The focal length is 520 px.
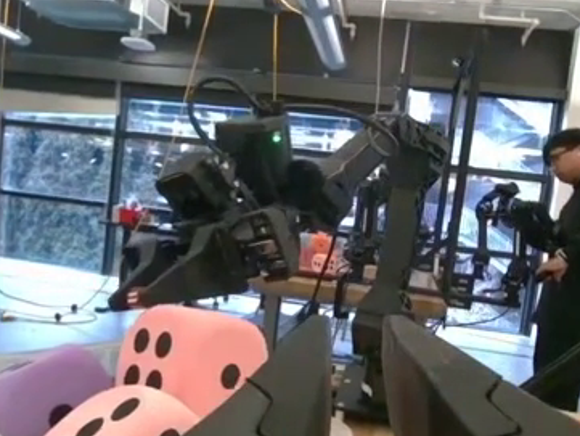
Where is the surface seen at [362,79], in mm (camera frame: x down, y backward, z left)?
(-1270, -4854, -675)

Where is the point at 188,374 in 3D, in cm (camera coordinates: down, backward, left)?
(9.8, -32.6, 6.3)

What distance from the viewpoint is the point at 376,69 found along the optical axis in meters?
4.834

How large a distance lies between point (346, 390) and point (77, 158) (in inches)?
199.02

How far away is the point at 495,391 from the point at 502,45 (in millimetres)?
5233

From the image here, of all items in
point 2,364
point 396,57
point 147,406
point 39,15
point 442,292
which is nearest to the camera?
point 147,406

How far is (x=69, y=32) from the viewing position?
17.251ft

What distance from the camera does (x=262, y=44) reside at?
499.1 centimetres

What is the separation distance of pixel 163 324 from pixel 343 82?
4.756 metres

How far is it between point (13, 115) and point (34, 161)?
49.6 centimetres

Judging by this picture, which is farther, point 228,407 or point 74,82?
point 74,82

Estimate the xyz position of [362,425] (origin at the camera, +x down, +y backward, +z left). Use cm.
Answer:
(28.4, -69.3, -10.0)

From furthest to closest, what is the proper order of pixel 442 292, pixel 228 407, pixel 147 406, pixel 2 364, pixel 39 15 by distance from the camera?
pixel 39 15, pixel 442 292, pixel 2 364, pixel 147 406, pixel 228 407

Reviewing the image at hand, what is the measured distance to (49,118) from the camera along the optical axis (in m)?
5.277

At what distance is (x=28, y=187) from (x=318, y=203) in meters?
5.474

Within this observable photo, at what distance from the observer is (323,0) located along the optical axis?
404.3cm

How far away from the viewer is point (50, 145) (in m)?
5.293

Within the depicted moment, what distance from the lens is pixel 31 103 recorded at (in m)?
5.316

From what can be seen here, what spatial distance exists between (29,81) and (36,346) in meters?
3.024

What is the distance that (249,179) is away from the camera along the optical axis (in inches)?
19.11

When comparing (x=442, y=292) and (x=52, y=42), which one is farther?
(x=52, y=42)

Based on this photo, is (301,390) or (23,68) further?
(23,68)

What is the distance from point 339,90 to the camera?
488.6 cm
